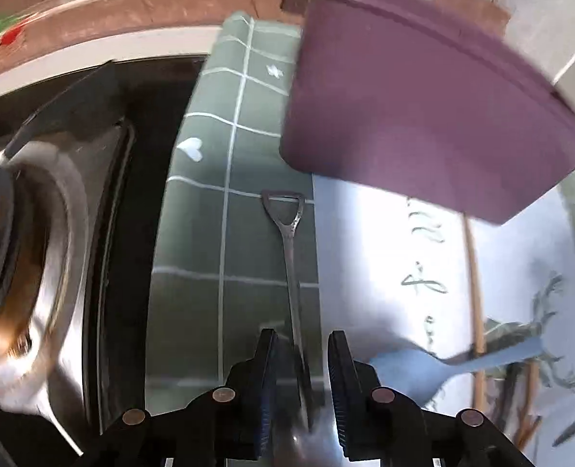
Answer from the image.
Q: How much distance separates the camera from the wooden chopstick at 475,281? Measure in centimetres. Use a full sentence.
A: The wooden chopstick at 475,281 lies at roughly 16.6cm from the camera.
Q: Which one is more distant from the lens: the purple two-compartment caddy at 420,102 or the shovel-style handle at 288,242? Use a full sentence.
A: As for the purple two-compartment caddy at 420,102 and the shovel-style handle at 288,242, the farther away is the shovel-style handle.
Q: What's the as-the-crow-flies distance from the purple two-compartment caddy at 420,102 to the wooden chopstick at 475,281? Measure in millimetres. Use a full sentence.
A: The estimated distance from the wooden chopstick at 475,281 to the purple two-compartment caddy at 420,102 is 121mm.
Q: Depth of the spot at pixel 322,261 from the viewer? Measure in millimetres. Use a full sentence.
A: The spot at pixel 322,261 has a depth from the camera of 153mm.
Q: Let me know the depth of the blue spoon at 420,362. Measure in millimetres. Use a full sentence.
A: In camera coordinates, the blue spoon at 420,362 has a depth of 133mm.
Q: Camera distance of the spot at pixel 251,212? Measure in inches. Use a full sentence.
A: In this image, the depth of the spot at pixel 251,212 is roughly 6.0in.
